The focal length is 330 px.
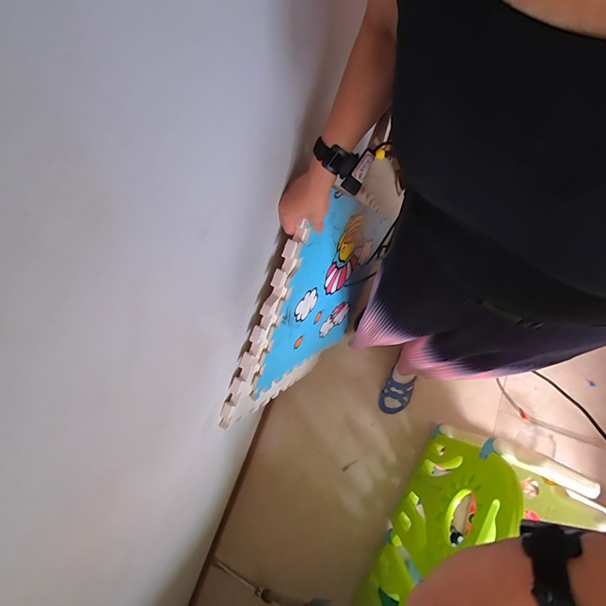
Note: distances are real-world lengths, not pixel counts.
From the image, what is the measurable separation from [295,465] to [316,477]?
8.8 centimetres

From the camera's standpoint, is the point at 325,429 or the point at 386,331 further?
the point at 325,429

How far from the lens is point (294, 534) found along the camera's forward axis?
1112 mm

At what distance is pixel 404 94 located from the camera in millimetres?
252

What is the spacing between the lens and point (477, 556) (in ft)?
0.908

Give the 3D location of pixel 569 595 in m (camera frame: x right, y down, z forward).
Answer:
(0.173, 0.189, 0.214)

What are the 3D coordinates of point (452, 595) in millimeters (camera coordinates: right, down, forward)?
(124, 242, 273)

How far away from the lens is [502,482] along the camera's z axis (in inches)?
27.61

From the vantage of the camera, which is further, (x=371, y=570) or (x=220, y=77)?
(x=371, y=570)

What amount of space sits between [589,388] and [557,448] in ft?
0.868

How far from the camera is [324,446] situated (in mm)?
1245

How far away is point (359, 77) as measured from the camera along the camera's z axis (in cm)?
42.1

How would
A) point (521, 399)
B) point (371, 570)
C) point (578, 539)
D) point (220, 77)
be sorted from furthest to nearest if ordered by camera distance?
point (521, 399)
point (371, 570)
point (220, 77)
point (578, 539)

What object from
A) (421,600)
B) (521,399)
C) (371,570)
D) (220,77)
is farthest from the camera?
(521,399)

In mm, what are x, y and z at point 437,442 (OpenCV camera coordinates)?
(461, 477, 1131)

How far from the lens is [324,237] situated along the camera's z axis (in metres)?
0.689

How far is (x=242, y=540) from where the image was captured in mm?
1084

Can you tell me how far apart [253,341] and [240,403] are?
156 mm

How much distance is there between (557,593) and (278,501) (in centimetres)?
109.9

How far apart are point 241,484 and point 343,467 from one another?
1.203 ft

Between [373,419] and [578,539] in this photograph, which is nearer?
[578,539]

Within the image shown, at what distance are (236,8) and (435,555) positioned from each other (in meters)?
1.065

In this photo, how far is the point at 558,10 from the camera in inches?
5.22
